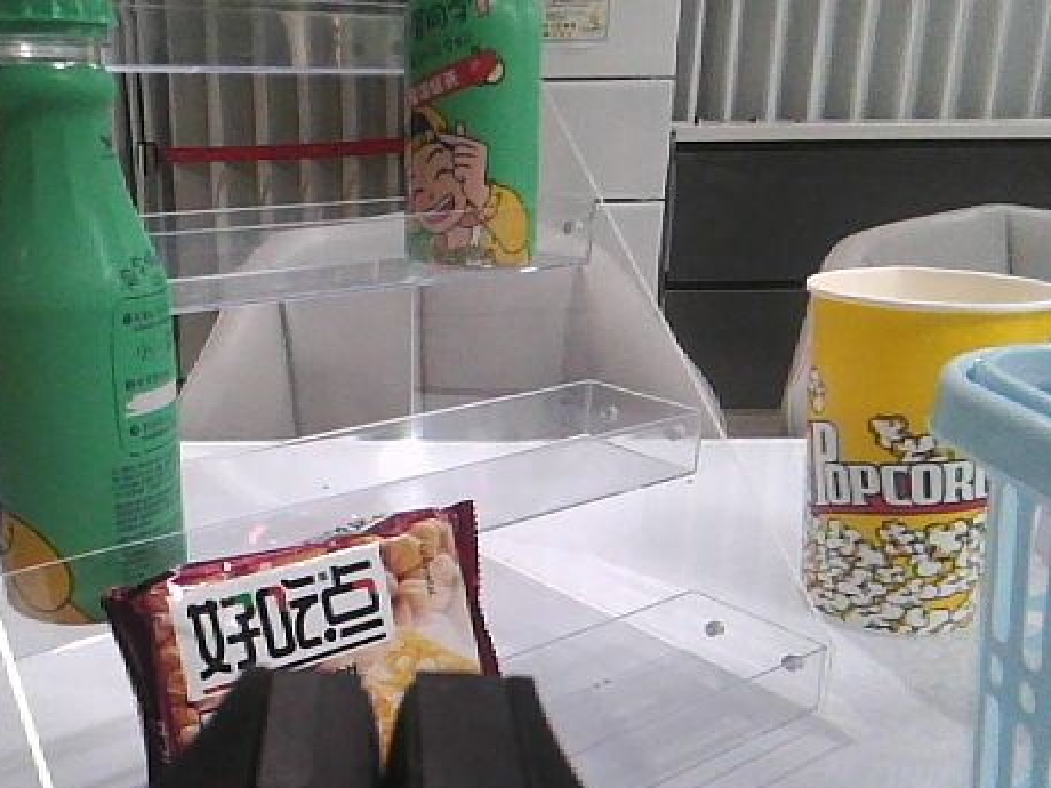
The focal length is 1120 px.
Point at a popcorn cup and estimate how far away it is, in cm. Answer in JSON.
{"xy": [896, 501], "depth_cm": 56.9}
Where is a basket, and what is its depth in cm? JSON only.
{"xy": [1029, 409], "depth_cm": 31.4}
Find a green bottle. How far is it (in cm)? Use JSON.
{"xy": [69, 302], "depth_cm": 35.2}
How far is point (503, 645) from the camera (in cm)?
59.2
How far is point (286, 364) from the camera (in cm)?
112.3
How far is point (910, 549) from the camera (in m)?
0.575
